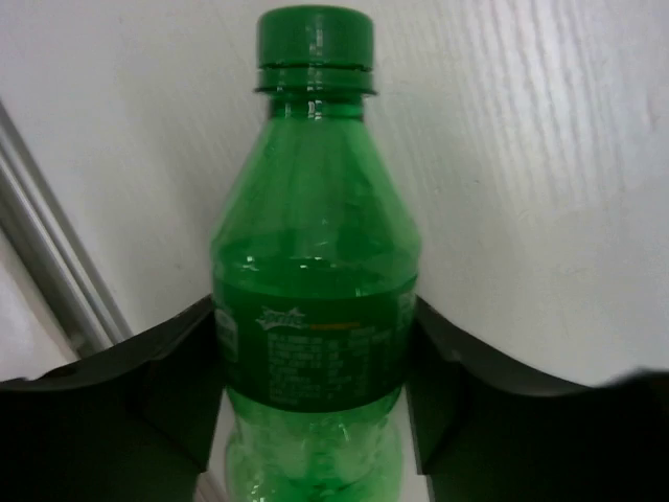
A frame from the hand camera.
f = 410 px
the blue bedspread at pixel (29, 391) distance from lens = Can't see any blue bedspread.
all-green plastic bottle (x, y) = (315, 263)
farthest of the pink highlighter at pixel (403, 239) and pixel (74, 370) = Not in view.
